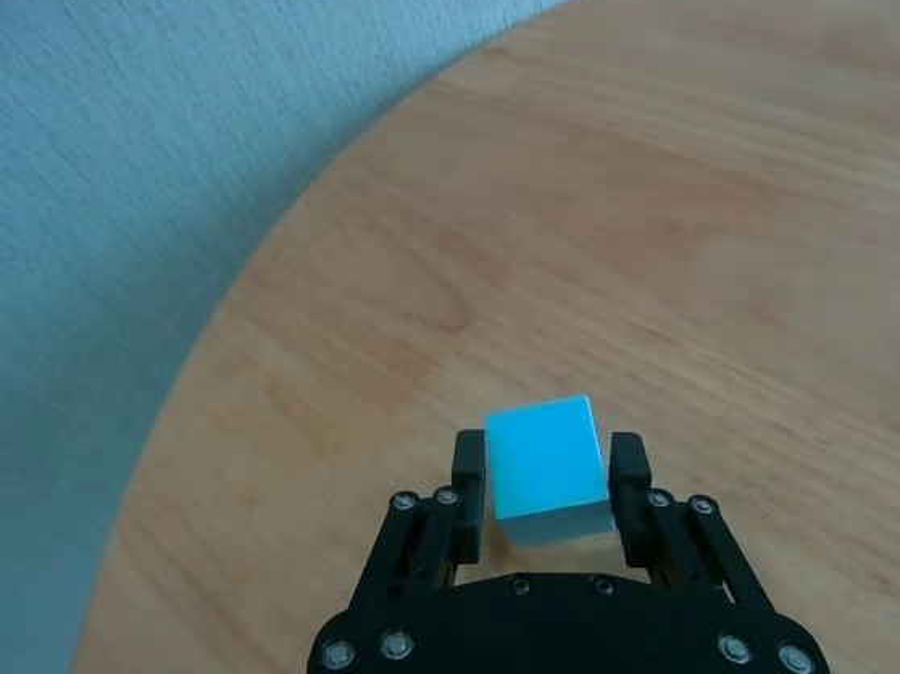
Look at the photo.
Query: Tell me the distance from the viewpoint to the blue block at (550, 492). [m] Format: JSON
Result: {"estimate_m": 0.156}
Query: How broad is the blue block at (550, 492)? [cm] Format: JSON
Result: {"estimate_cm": 2.8}
